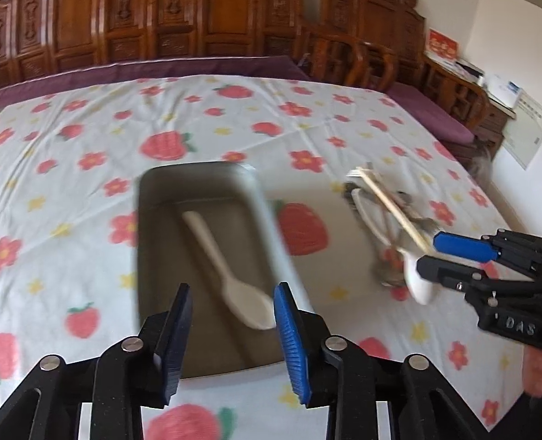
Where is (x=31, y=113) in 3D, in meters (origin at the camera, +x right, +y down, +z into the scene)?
(-0.512, -0.238, 0.415)

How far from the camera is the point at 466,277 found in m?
0.154

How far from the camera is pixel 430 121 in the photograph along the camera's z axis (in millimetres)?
956

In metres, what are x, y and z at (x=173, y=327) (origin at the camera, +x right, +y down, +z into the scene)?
(-0.032, 0.037, 0.086)

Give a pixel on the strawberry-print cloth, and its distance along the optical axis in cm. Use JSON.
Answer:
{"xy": [20, 193], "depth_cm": 27.3}

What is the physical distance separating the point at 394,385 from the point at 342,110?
1.996 feet

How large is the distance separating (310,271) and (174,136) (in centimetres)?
29.1

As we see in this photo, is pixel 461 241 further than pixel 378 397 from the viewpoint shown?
Yes

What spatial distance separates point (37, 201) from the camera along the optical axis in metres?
0.272

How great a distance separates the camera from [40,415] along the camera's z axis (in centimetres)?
3.8

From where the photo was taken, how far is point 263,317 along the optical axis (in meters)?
0.221

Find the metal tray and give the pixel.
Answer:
(149, 239)

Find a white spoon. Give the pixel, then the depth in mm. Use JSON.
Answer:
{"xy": [231, 276], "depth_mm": 258}

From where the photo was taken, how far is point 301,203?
35.3 centimetres

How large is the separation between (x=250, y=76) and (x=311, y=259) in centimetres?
86.9

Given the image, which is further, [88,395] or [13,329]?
[13,329]

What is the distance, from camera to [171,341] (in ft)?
0.262

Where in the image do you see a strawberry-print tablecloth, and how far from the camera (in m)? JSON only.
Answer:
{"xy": [52, 193], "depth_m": 0.286}

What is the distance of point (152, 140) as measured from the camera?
1.283 feet

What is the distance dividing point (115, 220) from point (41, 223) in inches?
3.98

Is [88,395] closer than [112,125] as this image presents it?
Yes
